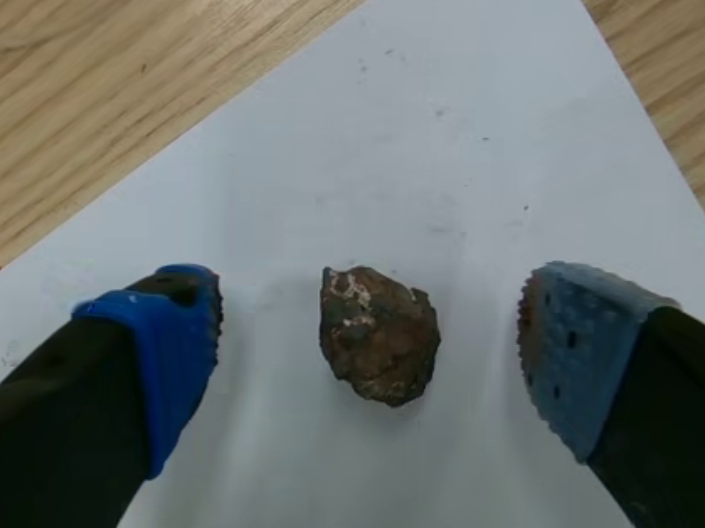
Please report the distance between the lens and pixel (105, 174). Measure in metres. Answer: 0.124 m.
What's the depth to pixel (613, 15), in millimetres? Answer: 122 mm.
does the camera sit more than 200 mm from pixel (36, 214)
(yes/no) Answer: No.
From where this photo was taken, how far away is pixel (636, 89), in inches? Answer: 4.9 in.
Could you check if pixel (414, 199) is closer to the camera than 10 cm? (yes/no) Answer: No.
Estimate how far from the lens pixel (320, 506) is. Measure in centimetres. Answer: 13.2 cm.
